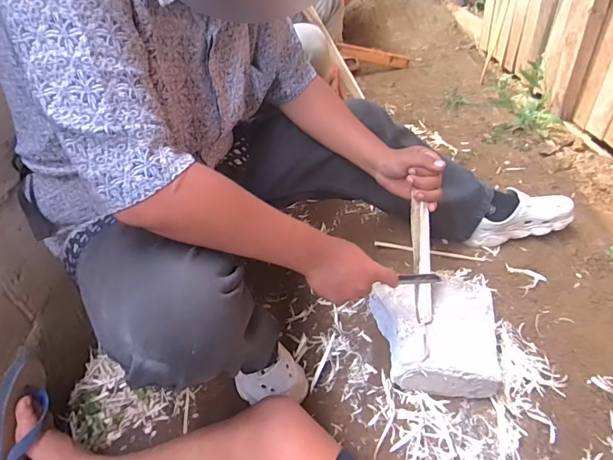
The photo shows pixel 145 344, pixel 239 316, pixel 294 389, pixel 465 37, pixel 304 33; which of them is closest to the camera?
pixel 145 344

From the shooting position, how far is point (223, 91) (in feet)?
2.058

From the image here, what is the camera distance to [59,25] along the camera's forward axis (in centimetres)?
39.1

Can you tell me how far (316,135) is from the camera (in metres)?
0.789

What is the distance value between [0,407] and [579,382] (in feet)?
3.173

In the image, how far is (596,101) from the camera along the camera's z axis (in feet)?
4.637

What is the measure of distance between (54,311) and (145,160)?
59.4cm

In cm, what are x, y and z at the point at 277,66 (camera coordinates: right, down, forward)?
(-5.1, -28.7, 72.9)

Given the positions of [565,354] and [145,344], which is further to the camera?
[565,354]

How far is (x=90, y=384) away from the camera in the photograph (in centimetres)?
86.9

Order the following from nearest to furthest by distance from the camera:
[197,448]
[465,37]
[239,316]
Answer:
[239,316] < [197,448] < [465,37]

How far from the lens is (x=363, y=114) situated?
824mm

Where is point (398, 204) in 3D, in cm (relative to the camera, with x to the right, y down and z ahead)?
(17.7, -4.9, 78.9)

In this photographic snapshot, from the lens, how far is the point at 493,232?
1007 mm

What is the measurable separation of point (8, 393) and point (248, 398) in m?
0.388

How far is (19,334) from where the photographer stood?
2.430 feet

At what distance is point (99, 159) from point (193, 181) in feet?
0.307

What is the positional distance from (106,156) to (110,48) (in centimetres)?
10.6

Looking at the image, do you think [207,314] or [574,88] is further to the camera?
[574,88]

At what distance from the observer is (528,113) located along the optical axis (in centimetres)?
154.8

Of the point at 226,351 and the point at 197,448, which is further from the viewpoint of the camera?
the point at 197,448

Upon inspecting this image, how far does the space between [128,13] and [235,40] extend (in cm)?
22.2

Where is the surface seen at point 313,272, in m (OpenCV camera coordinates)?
(0.010, 0.057, 0.557)
